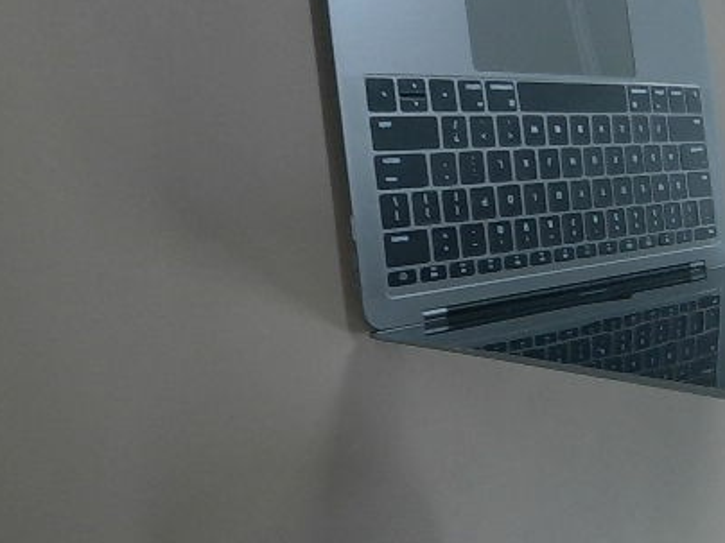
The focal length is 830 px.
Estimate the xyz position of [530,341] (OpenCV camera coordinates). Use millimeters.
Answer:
(70, 29, 347)

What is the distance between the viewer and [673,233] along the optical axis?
51.9cm

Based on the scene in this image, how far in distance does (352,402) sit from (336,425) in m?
0.013

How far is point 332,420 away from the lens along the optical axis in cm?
38.0

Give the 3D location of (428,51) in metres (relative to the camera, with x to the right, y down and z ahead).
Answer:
(0.033, -0.110, 0.413)

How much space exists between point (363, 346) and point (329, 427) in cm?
4.0

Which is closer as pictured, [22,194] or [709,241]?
[22,194]

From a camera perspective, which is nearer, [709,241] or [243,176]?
[243,176]

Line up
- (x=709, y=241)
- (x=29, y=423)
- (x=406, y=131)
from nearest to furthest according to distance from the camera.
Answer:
(x=29, y=423) → (x=406, y=131) → (x=709, y=241)

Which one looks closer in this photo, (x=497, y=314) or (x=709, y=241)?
(x=497, y=314)

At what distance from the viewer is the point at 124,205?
331 mm

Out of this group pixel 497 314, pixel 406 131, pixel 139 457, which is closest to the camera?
pixel 139 457

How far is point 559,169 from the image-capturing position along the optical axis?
18.18 inches

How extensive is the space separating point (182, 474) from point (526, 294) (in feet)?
0.664

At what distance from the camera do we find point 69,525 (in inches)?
12.34

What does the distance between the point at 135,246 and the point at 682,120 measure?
0.370 m

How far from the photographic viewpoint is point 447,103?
16.45 inches

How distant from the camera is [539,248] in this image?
1.475 ft

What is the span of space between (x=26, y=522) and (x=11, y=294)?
8.2 centimetres

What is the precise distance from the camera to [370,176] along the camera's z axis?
1.275ft

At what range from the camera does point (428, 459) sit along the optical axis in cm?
41.0

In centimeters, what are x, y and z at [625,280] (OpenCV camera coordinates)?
(15.6, 0.5, 49.0)

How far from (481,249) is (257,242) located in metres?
0.124
